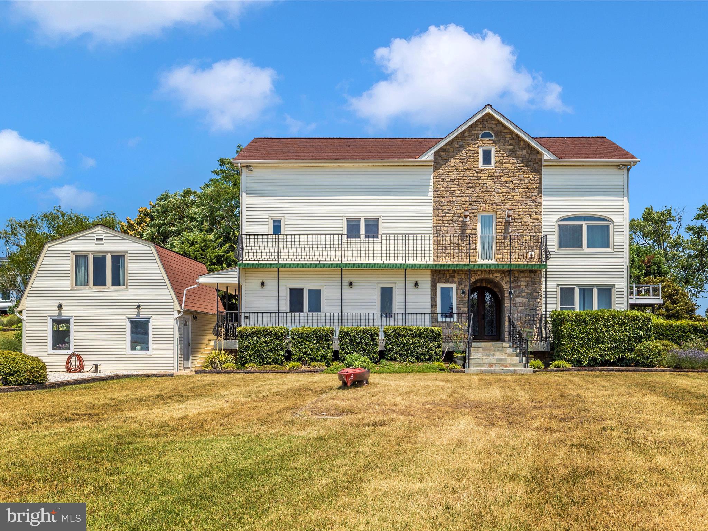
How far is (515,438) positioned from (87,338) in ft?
59.1

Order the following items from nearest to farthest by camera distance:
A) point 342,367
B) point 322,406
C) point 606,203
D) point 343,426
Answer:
1. point 343,426
2. point 322,406
3. point 342,367
4. point 606,203

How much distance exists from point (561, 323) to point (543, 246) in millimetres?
3373

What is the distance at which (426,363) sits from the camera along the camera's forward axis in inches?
810

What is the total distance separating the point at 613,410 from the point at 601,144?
16455mm

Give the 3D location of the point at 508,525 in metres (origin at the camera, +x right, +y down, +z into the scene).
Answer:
(1.58, 2.66, 6.05)

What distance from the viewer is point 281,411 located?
11.8 meters

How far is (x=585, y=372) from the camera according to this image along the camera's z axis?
62.5 ft

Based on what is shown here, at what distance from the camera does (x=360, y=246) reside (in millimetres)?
23312

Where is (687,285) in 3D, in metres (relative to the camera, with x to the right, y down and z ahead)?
(24.21, 1.42, 43.00)

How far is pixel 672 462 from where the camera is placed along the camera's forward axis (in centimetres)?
807

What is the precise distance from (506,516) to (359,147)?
21.0 meters

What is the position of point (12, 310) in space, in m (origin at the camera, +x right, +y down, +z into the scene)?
(-27.74, 3.69, 48.03)

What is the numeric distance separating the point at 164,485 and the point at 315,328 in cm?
1372

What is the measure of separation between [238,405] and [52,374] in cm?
1215

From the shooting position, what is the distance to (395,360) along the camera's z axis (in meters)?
20.7

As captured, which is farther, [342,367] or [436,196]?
[436,196]

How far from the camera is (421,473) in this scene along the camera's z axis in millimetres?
7668

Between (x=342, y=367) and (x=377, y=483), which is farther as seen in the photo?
(x=342, y=367)

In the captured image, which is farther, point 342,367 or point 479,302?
point 479,302

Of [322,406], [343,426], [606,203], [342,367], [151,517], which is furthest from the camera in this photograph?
[606,203]

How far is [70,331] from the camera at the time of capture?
73.6 feet

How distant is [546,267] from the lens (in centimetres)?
2241
